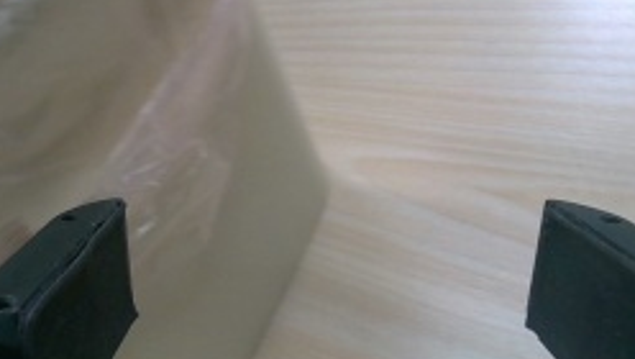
Give me the range from the camera to pixel (585, 193). (in cm) Tell me briefly. Answer: That's 16.8cm.
What's the z-distance of pixel (628, 175) from the camera? (in cm) Tell me briefly. Answer: Pixel (628, 175) sits about 16.7cm away.
What's the camera's distance to pixel (303, 334)? (in cm) Tell me briefly. Answer: The camera is 16.9cm from pixel (303, 334).
Depth to pixel (449, 260), please. (in cm) Tell me briefly. Answer: 16.9cm.
Please report the distance between the lens and pixel (270, 308). (in cm) Tell me briefly. Answer: Depth: 17.3cm.
Length of the straight line joining pixel (585, 193) and pixel (270, 308)? (in cm) Tell me briefly. Answer: Around 10.0cm.
